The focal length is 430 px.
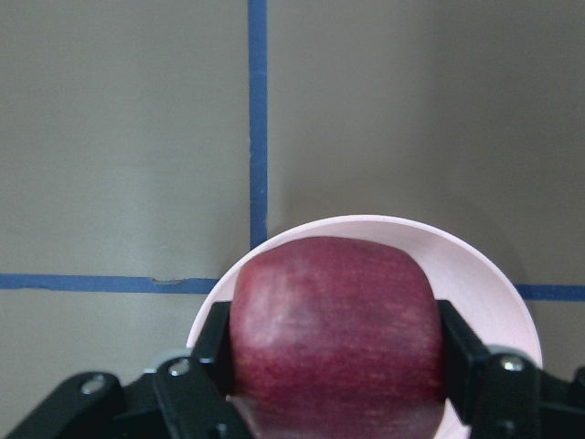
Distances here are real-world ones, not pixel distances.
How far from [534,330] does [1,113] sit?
31.5 cm

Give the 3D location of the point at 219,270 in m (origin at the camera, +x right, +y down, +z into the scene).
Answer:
(-0.047, 0.031, 0.253)

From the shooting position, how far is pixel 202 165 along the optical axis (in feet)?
0.794

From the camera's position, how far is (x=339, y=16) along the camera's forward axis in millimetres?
226

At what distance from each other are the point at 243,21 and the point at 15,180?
0.159 meters

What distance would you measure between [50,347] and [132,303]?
61 mm

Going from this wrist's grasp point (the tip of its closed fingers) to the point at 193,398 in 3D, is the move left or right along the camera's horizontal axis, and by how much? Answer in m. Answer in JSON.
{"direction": "left", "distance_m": 0.034}

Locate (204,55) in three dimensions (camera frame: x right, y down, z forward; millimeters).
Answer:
(-52, -88, 230)

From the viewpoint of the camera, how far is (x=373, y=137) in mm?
238

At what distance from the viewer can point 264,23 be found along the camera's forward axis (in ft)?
0.745

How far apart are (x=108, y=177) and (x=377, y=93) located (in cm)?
15.9

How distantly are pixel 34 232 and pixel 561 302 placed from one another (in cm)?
31.6

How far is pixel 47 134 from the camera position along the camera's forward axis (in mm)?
240

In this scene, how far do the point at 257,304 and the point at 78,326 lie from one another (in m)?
0.185

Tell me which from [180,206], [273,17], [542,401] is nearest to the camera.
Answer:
[542,401]

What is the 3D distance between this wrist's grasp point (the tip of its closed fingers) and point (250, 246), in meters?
0.102

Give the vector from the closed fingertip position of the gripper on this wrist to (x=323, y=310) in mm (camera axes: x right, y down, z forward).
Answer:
(-5, -12, -36)

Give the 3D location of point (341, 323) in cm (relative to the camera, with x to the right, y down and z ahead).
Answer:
(1.2, 3.0, 12.1)

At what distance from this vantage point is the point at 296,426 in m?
0.120

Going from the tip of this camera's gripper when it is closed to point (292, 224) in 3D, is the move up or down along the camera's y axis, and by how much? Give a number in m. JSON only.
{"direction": "up", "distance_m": 0.035}

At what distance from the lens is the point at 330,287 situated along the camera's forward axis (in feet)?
0.418

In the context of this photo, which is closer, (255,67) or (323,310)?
(323,310)

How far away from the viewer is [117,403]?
10.0 cm

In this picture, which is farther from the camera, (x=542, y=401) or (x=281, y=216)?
(x=281, y=216)

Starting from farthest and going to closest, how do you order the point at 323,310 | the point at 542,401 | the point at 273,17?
1. the point at 273,17
2. the point at 323,310
3. the point at 542,401

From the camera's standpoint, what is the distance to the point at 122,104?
0.236m

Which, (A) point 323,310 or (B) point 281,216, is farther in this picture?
(B) point 281,216
